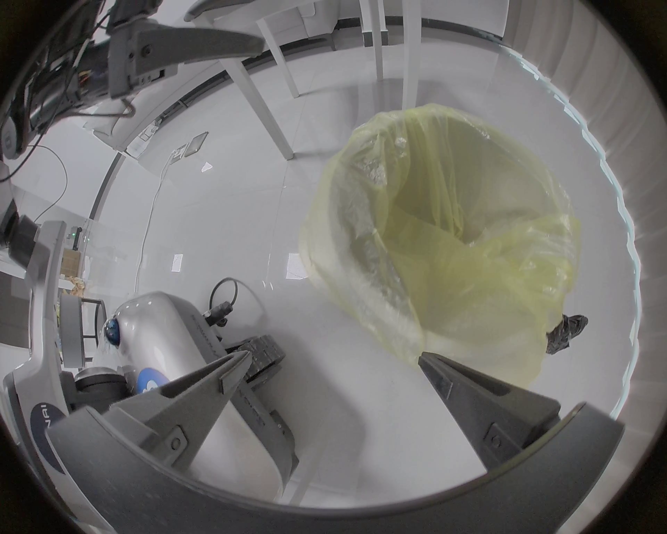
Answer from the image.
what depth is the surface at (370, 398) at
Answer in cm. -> 30.3 centimetres
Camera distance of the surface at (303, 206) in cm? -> 41.5 centimetres
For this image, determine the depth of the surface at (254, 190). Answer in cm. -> 46.3 centimetres
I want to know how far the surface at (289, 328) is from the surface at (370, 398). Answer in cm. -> 21.7 centimetres
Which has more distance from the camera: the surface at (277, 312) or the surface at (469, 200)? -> the surface at (277, 312)
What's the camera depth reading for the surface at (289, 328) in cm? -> 36.2 centimetres
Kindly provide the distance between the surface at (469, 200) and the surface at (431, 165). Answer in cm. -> 7.1 centimetres
